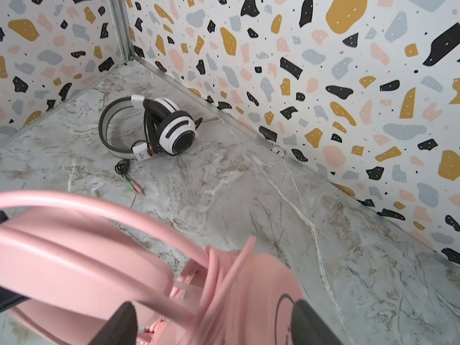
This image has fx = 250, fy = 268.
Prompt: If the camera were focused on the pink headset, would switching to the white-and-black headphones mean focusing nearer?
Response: No.

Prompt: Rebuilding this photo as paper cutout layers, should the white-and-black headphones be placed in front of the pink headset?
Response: No.

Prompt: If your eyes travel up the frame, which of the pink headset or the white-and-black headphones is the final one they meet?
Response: The white-and-black headphones.

